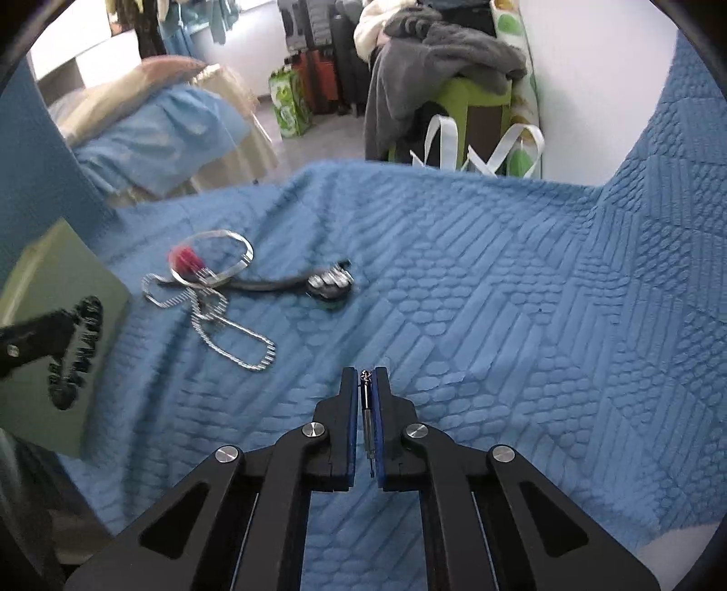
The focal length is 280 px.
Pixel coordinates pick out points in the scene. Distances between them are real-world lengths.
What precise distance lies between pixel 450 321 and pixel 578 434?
115 millimetres

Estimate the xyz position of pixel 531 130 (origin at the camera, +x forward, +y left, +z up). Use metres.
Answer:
(0.320, -0.272, 0.276)

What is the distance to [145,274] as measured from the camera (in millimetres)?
219

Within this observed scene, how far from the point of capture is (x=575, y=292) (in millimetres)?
170

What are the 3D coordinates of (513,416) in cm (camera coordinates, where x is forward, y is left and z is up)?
(13.1, -8.6, -6.3)

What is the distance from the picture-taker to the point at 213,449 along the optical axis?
13.0 centimetres

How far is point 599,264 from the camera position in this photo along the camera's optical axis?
17.9cm

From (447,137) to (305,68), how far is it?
52.83 inches

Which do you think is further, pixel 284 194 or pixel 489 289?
pixel 284 194

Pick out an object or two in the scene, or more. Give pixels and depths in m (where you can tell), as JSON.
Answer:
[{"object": "slim silver pendant", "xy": [365, 409]}, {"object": "blue quilted cloth", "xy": [499, 295], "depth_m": 0.173}]

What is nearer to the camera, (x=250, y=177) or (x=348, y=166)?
(x=348, y=166)

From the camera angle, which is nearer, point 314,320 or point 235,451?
point 235,451

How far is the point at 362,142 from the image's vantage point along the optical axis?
1100 millimetres

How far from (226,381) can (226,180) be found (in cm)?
72.1

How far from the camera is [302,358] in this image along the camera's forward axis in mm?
159

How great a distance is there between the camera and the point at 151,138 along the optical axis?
358mm

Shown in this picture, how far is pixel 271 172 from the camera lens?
828 mm

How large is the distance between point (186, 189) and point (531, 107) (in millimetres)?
873
